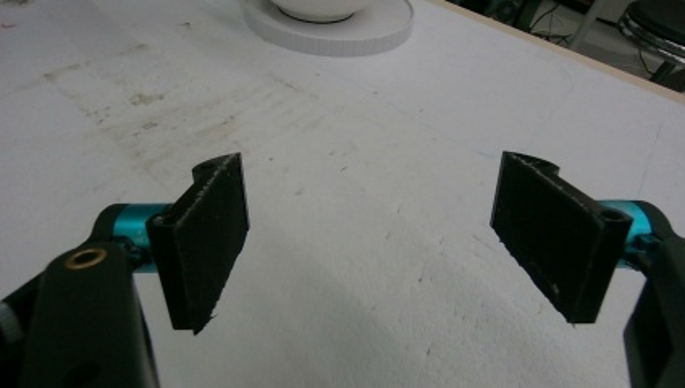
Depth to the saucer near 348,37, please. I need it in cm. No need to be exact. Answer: 30 cm.
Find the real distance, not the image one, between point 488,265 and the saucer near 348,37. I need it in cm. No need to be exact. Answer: 22 cm.
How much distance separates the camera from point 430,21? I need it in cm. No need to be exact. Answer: 37 cm.
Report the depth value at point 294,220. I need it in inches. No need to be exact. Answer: 7 in.
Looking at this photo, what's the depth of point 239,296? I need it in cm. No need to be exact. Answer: 15 cm.
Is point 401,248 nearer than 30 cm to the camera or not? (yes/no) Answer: Yes.
